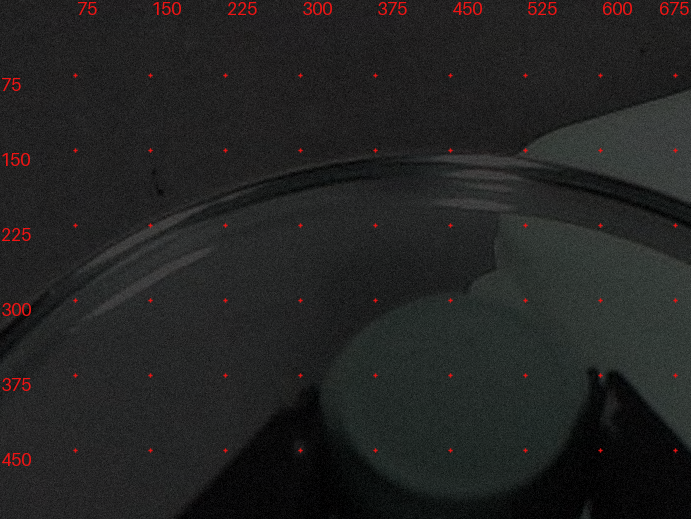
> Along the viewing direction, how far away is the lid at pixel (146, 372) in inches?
7.1 inches
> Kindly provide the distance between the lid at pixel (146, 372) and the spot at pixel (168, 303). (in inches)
0.5 inches
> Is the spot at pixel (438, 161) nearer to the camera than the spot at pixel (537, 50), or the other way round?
the spot at pixel (438, 161)
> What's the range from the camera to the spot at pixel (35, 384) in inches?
6.9 inches
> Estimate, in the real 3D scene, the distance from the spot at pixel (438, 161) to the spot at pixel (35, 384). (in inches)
2.9 inches
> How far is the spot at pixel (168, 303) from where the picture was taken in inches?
7.3 inches
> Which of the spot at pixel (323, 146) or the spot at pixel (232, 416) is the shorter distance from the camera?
the spot at pixel (232, 416)
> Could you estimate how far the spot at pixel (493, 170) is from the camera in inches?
7.6 inches
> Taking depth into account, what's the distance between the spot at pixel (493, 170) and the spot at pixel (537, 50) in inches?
13.6 inches
